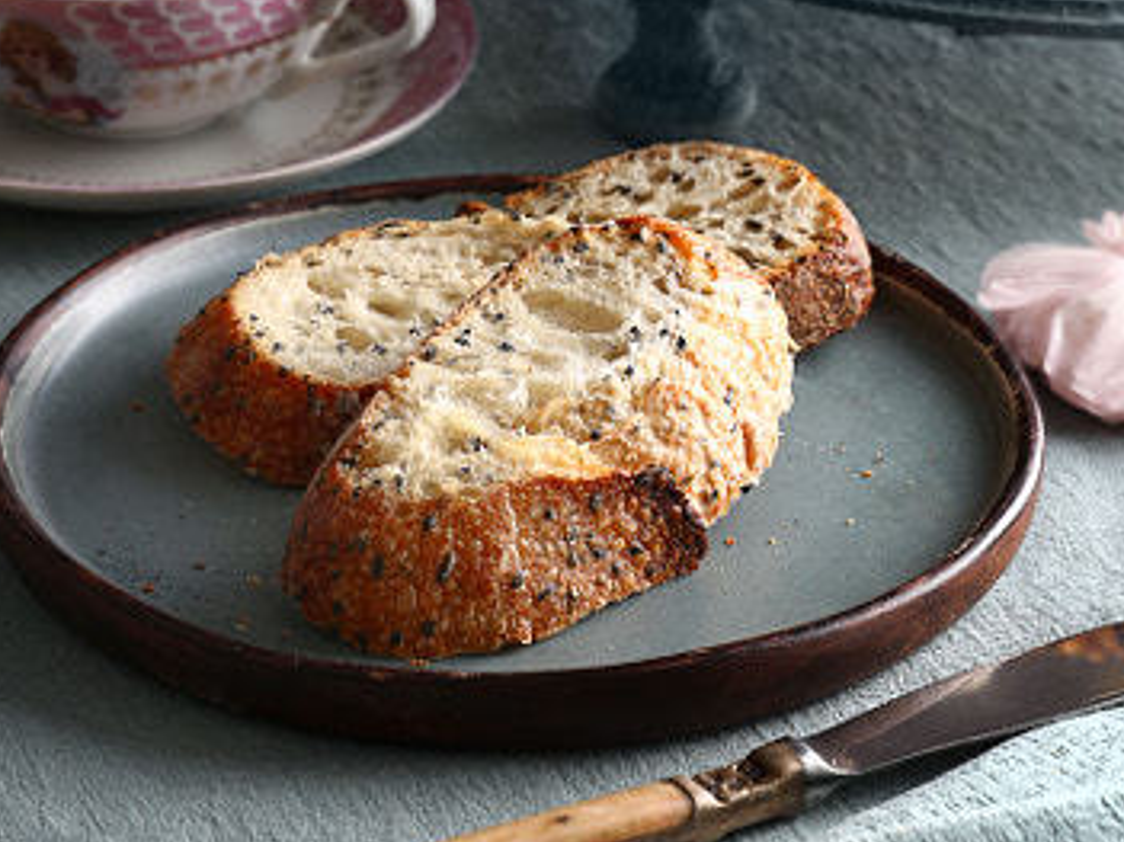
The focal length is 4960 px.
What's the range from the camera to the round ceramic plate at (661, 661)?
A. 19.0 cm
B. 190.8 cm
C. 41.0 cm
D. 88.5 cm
D.
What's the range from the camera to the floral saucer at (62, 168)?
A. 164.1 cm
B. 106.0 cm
B.
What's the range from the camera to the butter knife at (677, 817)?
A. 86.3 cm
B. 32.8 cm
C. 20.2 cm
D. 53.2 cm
A.
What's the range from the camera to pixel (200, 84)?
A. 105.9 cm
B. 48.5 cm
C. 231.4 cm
A.
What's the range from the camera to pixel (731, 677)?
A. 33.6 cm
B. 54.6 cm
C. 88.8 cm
C.
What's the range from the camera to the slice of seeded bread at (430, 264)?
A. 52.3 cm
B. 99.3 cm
B.
